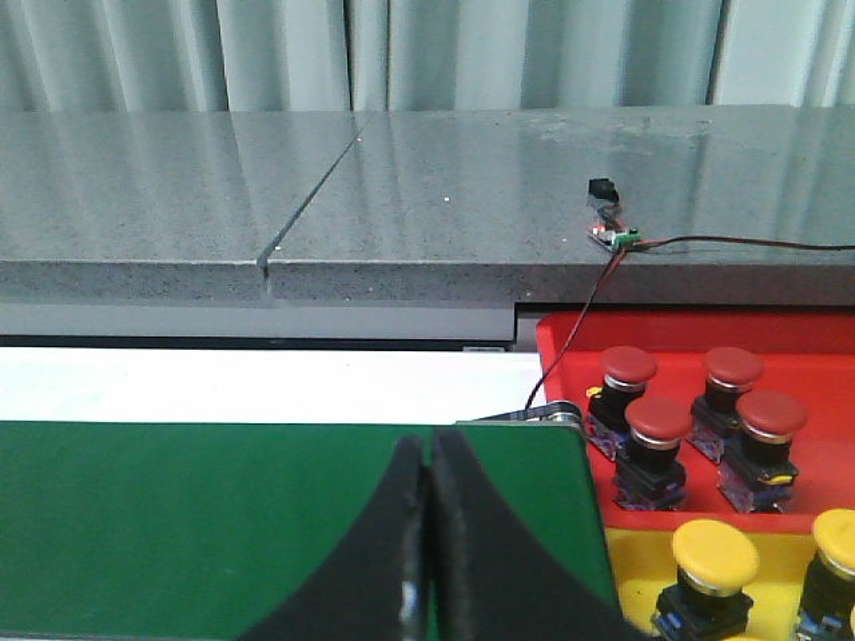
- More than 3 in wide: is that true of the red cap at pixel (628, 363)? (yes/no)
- no
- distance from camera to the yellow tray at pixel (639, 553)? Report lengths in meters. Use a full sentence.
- From the viewpoint of this photo, the yellow tray at pixel (639, 553) is 0.374 m away.
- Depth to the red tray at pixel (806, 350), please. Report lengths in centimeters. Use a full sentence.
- The camera is separated from the red tray at pixel (806, 350) by 56.6 cm.
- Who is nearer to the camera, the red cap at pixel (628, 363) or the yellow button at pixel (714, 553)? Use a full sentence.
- In this photo, of the red cap at pixel (628, 363) and the yellow button at pixel (714, 553), the one closer to the camera is the yellow button.
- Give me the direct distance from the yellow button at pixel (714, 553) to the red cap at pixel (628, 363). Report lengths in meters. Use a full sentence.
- As the crow flies, the yellow button at pixel (714, 553) to the red cap at pixel (628, 363) is 0.157 m.
